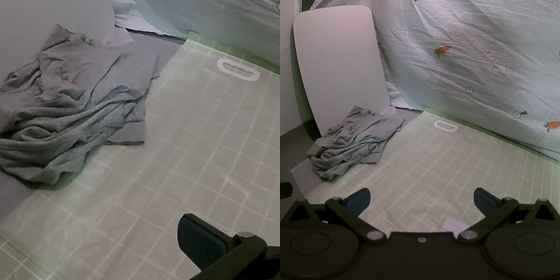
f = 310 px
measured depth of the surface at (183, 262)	13.9 in
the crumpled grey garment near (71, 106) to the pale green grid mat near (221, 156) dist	9.4 in
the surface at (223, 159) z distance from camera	18.5 in
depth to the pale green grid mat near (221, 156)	18.7 in
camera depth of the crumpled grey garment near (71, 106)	17.6 in
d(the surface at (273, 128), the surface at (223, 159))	5.3 in
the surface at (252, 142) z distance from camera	19.7 in
